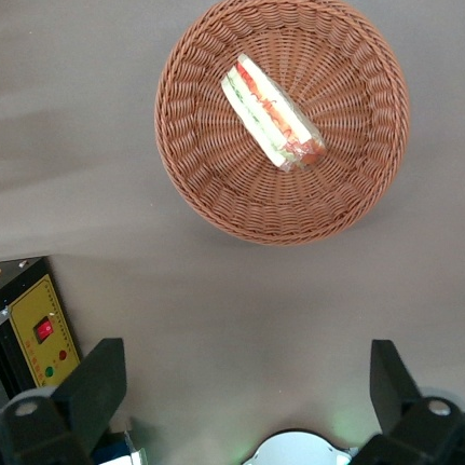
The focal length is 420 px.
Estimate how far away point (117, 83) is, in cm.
52.5
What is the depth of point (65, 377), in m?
0.607
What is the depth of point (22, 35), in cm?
51.0
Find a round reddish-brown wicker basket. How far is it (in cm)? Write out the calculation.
Location: (193, 164)
Edges: (154, 115), (408, 115)
Size in the image = 408 − 154 = 254 px
True size ≈ 29.0 cm
Depth = focal length × true size / size in the image = 420 × 29.0 / 254 = 48.0 cm
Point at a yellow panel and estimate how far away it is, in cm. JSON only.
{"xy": [37, 325], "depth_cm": 56.1}
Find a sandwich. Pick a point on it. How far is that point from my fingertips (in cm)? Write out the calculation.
Where the fingertips would meet: pixel (251, 345), depth ≈ 16.3 cm
Sandwich: pixel (270, 115), depth ≈ 43.5 cm
Forward = object depth − fingertip depth = 43.5 − 16.3 = 27.2 cm
Right of the fingertips ≈ 0.0 cm
Down from the fingertips ≈ -15.2 cm
Total distance = √(forward² + right² + down²) = √(27.2² + 0.0² + (-15.2)²) = 31.2 cm
